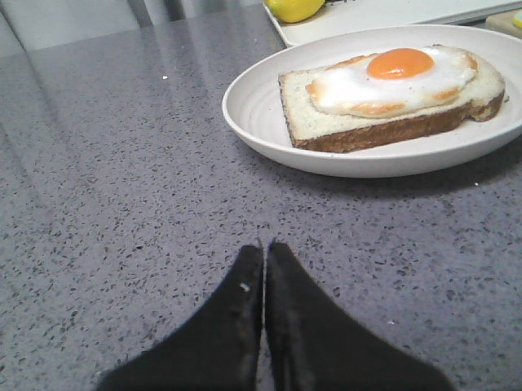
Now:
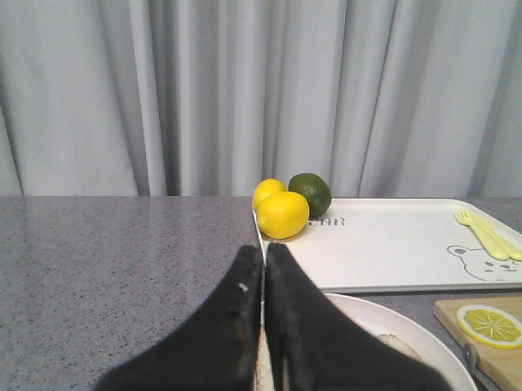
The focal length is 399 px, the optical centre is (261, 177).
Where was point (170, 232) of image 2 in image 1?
[179, 44]
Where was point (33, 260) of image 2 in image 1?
[45, 90]
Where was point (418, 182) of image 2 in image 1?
out of view
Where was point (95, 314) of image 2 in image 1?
[112, 110]
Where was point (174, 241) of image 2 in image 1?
[183, 49]
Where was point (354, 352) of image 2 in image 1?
on the gripper
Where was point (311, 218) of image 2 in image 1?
[332, 1]
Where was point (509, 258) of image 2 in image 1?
out of view
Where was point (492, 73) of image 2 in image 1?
out of view
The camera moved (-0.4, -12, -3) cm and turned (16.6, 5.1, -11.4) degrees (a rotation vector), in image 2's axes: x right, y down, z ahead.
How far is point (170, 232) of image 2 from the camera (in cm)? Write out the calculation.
Same point in image 1: (179, 44)
Lens distortion: small
Without the rotation = (179, 44) rotated by (-16.6, -5.1, 11.4) degrees = (163, 146)
Disparity in y = 146 - 232 = -86 px
Pixels from centre = 146 - 177 = -31 px
Depth = (focal length * move down - pixels from centre * move ahead) / disparity = (399 * (-12) - (-31) * (-3)) / (-86) = (-4788 - 93) / (-86) = -4881 / (-86) = 56.8 cm
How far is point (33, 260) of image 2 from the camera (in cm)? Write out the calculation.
Same point in image 1: (45, 90)
Lens distortion: small
Without the rotation = (45, 90) rotated by (-16.6, -5.1, 11.4) degrees = (16, 160)
Disparity in y = 160 - 260 = -100 px
Pixels from centre = 160 - 177 = -17 px
Depth = (focal length * move down - pixels from centre * move ahead) / disparity = (399 * (-12) - (-17) * (-3)) / (-100) = (-4788 - 51) / (-100) = -4839 / (-100) = 48.4 cm
